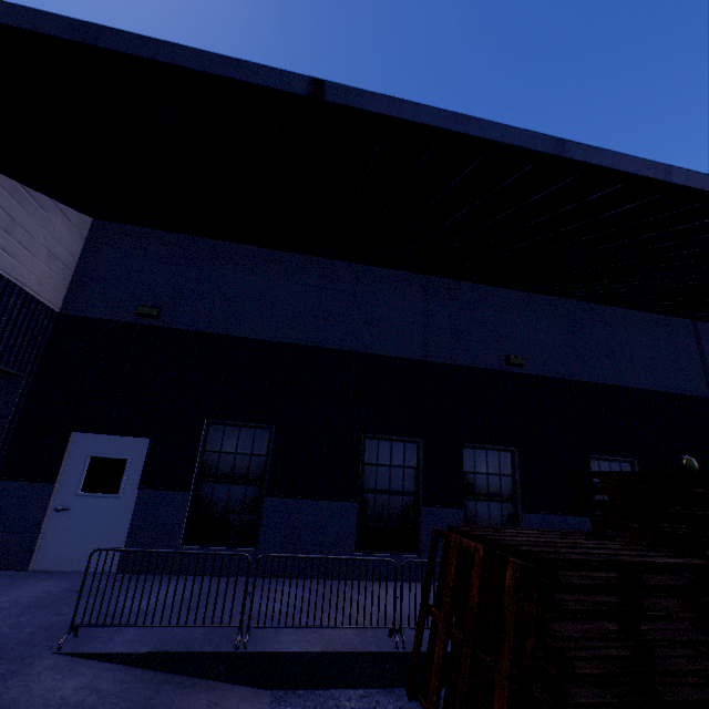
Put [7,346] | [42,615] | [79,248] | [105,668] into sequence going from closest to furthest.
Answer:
[105,668] < [42,615] < [7,346] < [79,248]

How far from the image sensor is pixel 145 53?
2.72 metres

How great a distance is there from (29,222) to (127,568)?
22.4 ft

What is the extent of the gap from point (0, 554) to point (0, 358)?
356 centimetres

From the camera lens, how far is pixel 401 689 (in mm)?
4418

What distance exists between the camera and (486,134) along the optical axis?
316 cm

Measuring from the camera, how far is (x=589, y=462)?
9.11 metres

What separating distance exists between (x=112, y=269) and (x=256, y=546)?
7.08 m

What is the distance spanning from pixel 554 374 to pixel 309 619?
27.3 ft

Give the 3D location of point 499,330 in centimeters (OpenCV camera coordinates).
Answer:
(401, -66, 984)

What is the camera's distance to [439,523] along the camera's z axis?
8023 mm

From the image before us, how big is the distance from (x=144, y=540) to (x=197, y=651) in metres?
3.53

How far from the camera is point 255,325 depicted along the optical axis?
8602 mm

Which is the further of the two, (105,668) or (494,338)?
(494,338)

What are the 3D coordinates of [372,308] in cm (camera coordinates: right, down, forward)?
(48, -121, 932)

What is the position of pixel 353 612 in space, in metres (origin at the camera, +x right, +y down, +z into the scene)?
(-0.01, 4.16, 5.72)

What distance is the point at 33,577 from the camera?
615 cm

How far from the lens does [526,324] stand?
10086 millimetres

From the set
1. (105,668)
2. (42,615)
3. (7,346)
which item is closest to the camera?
(105,668)

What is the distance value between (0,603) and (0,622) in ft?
2.54

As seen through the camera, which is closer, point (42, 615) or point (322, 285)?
point (42, 615)

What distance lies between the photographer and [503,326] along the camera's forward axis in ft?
32.5

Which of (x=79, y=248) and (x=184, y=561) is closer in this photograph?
(x=184, y=561)
